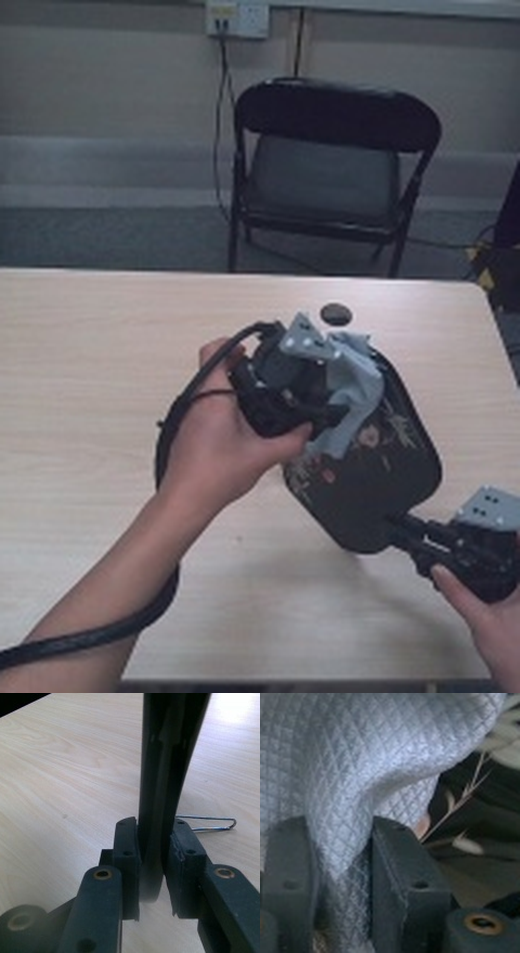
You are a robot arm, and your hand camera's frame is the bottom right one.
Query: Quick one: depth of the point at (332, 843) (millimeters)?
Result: About 95 millimeters.
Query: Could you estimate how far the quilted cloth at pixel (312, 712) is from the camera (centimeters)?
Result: The quilted cloth at pixel (312, 712) sits about 8.9 centimeters away.
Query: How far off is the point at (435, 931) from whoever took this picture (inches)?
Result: I'd say 3.0 inches.
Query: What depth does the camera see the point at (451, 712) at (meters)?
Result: It's about 0.094 meters away.
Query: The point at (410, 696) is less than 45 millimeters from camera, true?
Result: nope
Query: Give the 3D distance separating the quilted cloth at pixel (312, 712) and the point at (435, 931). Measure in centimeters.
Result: Roughly 4.8 centimeters.
